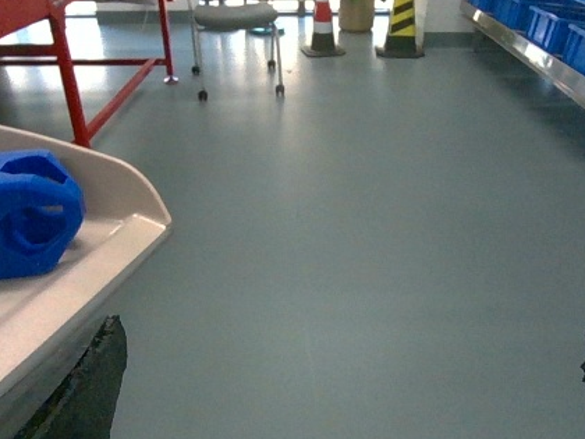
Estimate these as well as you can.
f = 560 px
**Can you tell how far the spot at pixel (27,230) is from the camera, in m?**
0.262 m

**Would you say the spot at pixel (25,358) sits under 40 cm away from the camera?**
Yes

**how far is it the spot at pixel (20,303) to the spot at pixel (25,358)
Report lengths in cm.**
3.8 cm

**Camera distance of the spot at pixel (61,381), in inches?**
3.1 in

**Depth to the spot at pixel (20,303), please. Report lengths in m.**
0.240 m

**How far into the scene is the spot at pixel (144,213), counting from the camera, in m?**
0.293 m

